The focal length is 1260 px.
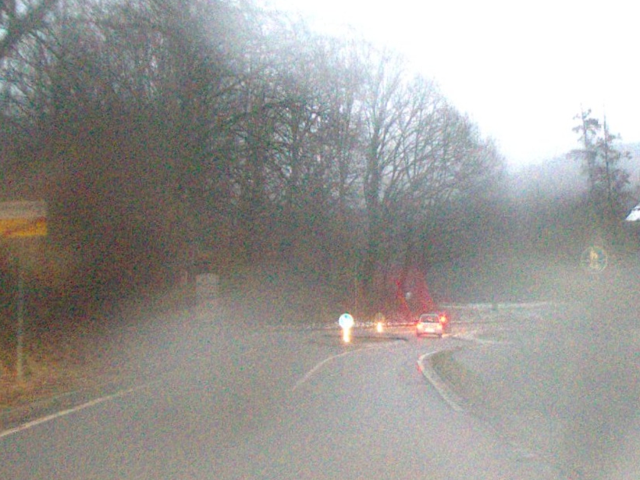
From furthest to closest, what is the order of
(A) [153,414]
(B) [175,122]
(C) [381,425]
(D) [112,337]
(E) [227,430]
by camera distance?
(B) [175,122] → (D) [112,337] → (A) [153,414] → (C) [381,425] → (E) [227,430]

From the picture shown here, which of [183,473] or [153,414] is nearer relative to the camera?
[183,473]

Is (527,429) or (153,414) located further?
(153,414)

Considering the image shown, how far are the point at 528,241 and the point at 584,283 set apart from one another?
1.63 metres

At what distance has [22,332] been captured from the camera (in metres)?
23.7

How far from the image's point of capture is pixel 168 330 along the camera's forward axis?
41.3 m

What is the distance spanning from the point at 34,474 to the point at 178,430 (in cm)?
437

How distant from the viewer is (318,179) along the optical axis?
196 feet

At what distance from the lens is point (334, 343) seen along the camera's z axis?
54656 mm

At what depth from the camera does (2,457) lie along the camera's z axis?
40.9ft

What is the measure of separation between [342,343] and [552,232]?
2613 cm

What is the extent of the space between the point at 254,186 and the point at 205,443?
46522 mm

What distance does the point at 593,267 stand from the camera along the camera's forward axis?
95.5ft

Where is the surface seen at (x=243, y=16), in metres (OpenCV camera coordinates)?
(-1.04, -2.94, 17.65)

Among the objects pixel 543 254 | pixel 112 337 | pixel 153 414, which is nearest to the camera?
pixel 153 414

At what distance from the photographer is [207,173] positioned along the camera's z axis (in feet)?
177

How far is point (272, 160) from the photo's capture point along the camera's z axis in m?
63.3

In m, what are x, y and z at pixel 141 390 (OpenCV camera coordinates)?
(-3.38, 2.74, 24.01)

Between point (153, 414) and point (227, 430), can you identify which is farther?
point (153, 414)

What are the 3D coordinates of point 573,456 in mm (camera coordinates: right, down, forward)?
(2749, 2234, 13493)

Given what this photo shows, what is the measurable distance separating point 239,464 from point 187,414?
6438mm

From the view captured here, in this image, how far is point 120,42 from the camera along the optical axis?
756 inches

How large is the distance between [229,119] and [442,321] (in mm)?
22707
